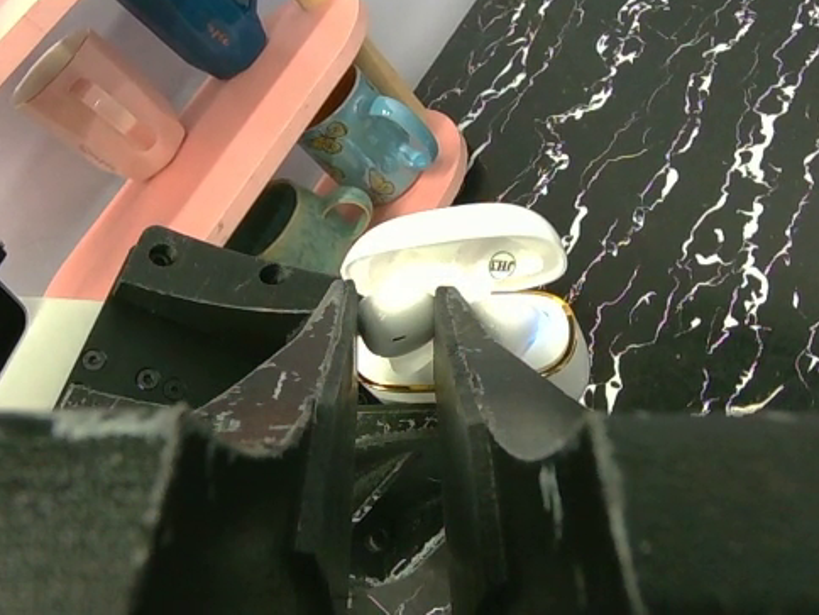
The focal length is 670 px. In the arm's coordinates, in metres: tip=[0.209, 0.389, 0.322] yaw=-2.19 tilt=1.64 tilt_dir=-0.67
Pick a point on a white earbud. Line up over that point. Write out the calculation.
White earbud: at (405, 324)
Spot straight below the gripper: (749, 613)
Error right in the image ≈ 0.001 m
Error up in the image ≈ -0.007 m (as if seen from straight overhead; perspective puts the point's pixel above the landing spot)
Image right, in the arm's axes = (cos(yaw), sin(yaw)) = (cos(-2.19), sin(-2.19)) = (-0.580, -0.814)
Image up, in the arm's axes = (-sin(yaw), cos(yaw)) = (0.814, -0.580)
Move = error right × image right + error up × image up = 0.001 × (-0.580, -0.814) + (-0.007) × (0.814, -0.580) = (-0.006, 0.003) m
Goal = tip + move = (0.209, 0.389) + (-0.006, 0.003) = (0.203, 0.392) m
Distance to move = √((-0.006)² + 0.003²) = 0.007 m
Lined up before moving (within 0.02 m)? 0.007 < 0.02, so yes
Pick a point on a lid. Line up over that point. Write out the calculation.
Lid: at (456, 249)
Spot straight below the gripper: (749, 613)
Error right in the image ≈ 0.014 m (as if seen from straight overhead; perspective puts the point's pixel left of the landing spot)
Error up in the image ≈ 0.010 m
Image right, in the arm's axes = (cos(yaw), sin(yaw)) = (cos(-2.19), sin(-2.19)) = (-0.580, -0.814)
Image up, in the arm's axes = (-sin(yaw), cos(yaw)) = (0.814, -0.580)
Move = error right × image right + error up × image up = 0.014 × (-0.580, -0.814) + 0.010 × (0.814, -0.580) = (0.000, -0.017) m
Goal = tip + move = (0.209, 0.389) + (0.000, -0.017) = (0.209, 0.372) m
Distance to move = √(0.000² + (-0.017)²) = 0.017 m
Lined up before moving (within 0.02 m)? 0.017 < 0.02, so yes
